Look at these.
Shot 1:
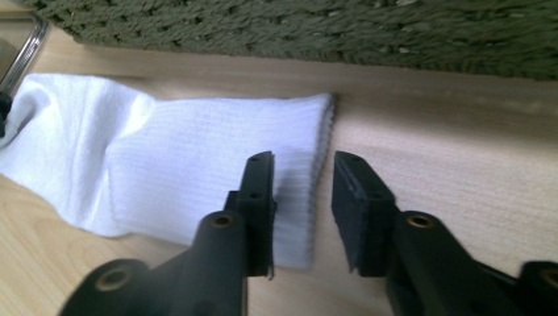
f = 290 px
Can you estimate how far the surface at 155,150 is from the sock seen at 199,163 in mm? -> around 32 millimetres
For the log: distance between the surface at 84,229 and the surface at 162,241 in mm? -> around 57 millimetres
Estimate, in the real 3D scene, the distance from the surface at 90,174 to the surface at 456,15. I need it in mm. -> around 194 millimetres
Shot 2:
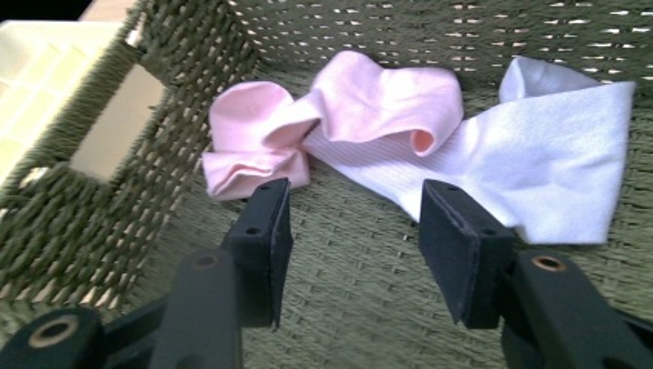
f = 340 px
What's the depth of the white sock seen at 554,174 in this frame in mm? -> around 176 millimetres
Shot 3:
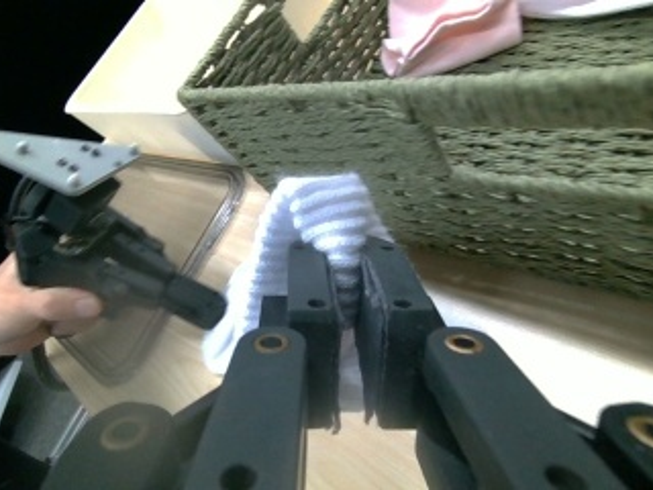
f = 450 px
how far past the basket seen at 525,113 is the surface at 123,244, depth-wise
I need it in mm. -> around 168 millimetres
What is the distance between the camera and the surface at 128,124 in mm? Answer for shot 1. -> around 171 millimetres
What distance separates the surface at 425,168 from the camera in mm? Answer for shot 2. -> around 203 millimetres
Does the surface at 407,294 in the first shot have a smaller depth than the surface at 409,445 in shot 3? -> yes
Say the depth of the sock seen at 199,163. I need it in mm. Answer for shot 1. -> around 141 millimetres
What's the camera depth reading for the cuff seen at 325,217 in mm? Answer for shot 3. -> around 103 millimetres
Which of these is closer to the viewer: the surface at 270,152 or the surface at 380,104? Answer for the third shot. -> the surface at 380,104
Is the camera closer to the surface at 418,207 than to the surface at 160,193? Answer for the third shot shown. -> yes
